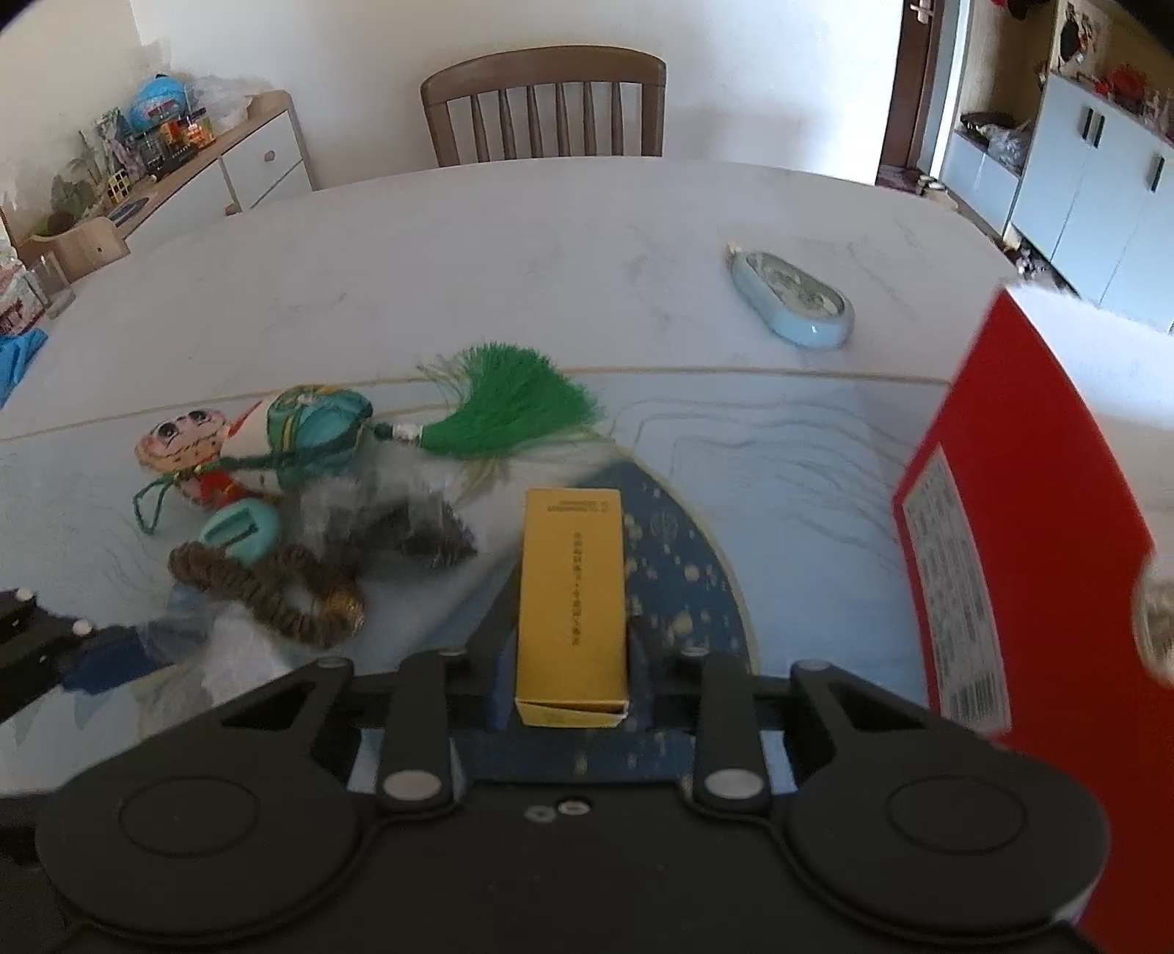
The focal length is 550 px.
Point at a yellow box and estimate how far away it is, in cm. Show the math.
Location: (573, 595)
Opposite edges: (519, 608), (626, 608)
Size in the image = 626 - 519 = 107 px
Physical size ≈ 2.7 cm
Depth = focal length * physical size / size in the image = 550 * 2.7 / 107 = 13.9 cm
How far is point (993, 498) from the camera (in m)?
0.13
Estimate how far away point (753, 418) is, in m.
0.23
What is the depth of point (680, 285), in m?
0.30
